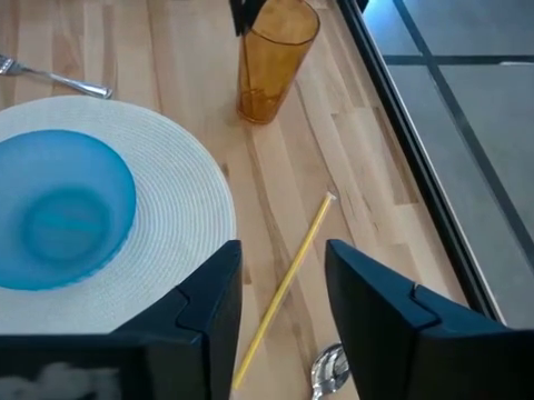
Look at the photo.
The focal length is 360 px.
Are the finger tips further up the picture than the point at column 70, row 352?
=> Yes.
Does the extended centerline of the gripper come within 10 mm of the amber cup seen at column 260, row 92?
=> no
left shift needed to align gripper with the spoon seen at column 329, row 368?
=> no
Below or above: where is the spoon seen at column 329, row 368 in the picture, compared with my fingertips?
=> Below.
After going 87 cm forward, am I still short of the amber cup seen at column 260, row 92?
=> no
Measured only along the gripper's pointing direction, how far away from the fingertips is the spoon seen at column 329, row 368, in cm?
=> 21.1 cm.
